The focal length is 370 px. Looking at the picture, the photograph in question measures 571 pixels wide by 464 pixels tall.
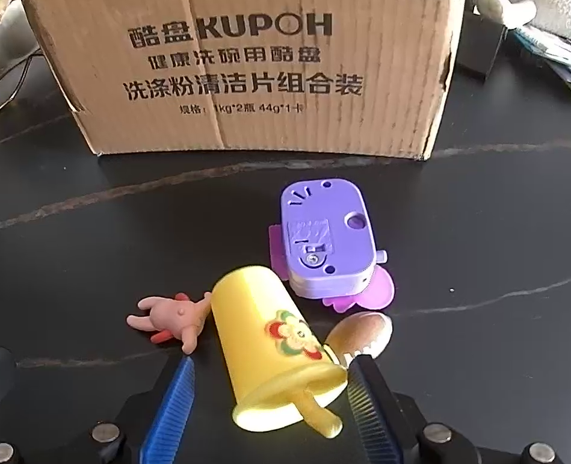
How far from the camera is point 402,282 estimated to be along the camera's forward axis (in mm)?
173

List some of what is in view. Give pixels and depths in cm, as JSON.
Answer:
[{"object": "yellow toy popsicle", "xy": [274, 352], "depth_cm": 10.1}, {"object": "purple toy block", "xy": [328, 237], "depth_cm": 15.8}, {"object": "cardboard box", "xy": [250, 32], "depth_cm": 16.4}]

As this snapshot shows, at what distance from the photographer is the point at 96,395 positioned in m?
0.145

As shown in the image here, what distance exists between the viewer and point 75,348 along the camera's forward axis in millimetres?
159

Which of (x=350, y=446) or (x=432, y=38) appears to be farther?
(x=432, y=38)

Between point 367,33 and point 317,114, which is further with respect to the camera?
point 317,114

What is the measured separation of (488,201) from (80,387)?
0.248 metres

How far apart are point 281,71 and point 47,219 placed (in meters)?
0.181

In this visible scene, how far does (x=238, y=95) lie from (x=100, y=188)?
4.50 inches

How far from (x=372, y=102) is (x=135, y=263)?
157 mm

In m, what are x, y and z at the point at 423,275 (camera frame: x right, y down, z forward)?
(0.068, 0.021, 0.174)

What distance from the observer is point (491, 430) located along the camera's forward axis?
124 mm

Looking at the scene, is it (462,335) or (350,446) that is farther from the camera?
(462,335)

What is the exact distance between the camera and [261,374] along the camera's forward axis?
0.315ft

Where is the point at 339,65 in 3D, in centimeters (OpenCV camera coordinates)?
(2.8, -8.6, 17.5)

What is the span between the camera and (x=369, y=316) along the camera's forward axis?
0.146m

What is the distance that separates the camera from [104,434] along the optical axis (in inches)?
2.46

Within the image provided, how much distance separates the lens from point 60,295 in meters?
0.179
